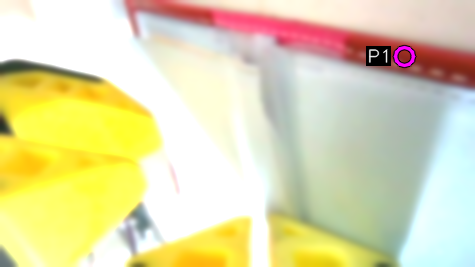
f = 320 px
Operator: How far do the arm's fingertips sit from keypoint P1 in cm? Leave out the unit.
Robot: 6.5
